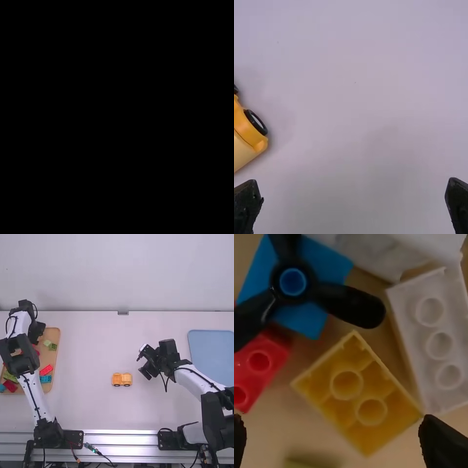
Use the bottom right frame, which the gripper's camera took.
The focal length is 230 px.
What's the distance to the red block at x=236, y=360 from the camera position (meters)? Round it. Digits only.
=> 0.09
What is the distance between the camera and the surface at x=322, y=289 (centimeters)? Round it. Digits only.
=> 8
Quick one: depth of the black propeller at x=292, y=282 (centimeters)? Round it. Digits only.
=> 8
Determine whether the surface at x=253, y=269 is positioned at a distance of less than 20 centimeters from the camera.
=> Yes.
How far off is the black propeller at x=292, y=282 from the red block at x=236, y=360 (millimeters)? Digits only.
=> 37
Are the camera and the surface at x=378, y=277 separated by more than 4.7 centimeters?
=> Yes.
